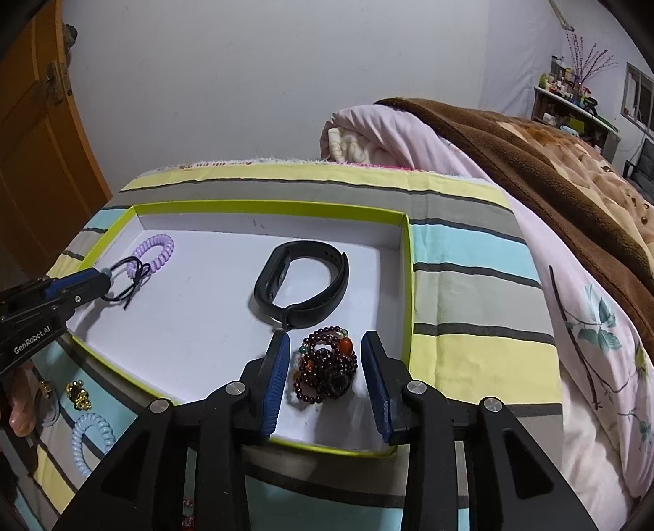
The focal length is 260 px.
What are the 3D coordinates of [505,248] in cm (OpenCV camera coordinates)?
(15.6, -1.7, 18.7)

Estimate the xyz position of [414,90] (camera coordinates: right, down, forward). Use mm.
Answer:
(468, -942, 1098)

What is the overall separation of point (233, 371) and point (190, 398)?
0.033 m

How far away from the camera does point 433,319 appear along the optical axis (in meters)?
0.152

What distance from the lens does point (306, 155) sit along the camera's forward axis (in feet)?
4.055

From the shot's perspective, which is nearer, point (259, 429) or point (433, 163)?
point (259, 429)

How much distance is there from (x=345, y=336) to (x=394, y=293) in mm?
49

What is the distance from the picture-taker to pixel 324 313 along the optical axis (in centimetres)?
15.0

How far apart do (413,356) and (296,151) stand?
4.128 feet

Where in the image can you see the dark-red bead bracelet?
(325, 370)

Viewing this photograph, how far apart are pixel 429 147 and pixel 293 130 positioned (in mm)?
939

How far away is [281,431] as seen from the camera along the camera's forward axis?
0.366 ft

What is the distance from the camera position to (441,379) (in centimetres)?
12.3

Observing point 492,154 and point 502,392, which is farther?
point 492,154

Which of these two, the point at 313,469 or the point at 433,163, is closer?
the point at 313,469

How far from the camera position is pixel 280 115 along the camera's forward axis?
1048mm

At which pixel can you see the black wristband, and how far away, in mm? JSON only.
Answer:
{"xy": [302, 284], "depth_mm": 176}

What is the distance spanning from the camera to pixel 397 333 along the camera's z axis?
0.459 feet

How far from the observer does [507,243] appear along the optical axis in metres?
0.191

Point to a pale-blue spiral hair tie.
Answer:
(90, 440)
